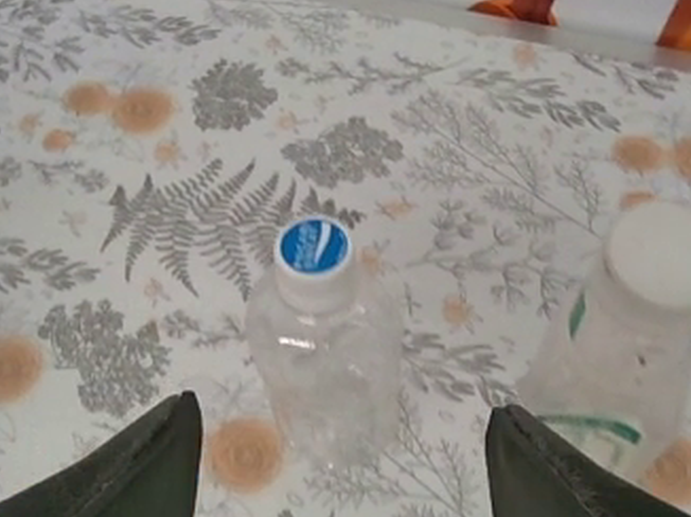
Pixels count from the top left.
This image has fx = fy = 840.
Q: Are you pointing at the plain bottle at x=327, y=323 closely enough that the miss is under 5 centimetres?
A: No
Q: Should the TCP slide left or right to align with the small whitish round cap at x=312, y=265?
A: left
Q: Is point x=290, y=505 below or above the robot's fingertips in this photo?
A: Below
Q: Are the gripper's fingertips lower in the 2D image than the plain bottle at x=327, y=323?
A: Yes
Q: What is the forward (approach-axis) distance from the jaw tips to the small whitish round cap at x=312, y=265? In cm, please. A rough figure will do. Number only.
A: 12
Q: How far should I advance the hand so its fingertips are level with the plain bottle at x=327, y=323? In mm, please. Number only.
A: 121
